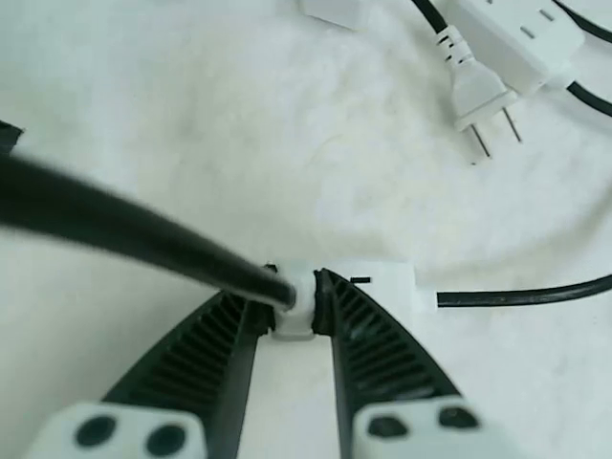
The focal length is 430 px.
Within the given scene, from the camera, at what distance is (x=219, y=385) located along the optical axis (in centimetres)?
8.8

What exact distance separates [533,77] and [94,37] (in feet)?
0.564

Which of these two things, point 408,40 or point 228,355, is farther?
point 408,40

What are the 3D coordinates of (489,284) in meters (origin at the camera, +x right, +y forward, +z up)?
(0.063, 0.156, -0.020)

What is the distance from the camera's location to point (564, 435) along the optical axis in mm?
146

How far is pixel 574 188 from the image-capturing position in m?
0.164

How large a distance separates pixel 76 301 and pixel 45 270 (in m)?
0.016

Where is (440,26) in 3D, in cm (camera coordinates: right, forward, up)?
(5.1, 17.5, 8.2)

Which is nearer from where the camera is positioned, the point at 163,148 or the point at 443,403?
the point at 443,403

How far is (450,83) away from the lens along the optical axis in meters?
0.171

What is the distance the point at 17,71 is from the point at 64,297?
3.60 inches

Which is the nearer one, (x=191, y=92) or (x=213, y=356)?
(x=213, y=356)

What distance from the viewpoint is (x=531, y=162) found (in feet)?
0.544

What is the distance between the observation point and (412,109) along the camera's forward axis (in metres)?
0.169

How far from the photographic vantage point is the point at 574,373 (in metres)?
0.151

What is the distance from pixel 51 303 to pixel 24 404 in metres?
0.034

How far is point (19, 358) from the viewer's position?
0.146 meters

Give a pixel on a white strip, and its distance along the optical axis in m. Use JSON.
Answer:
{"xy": [516, 39], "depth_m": 0.164}
